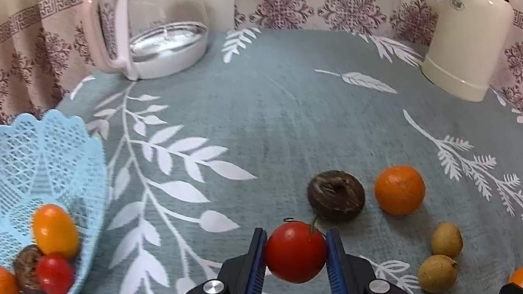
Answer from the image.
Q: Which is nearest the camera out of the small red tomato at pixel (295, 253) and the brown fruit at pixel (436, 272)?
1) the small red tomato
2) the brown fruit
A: 1
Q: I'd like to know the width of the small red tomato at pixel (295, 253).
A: 26 mm
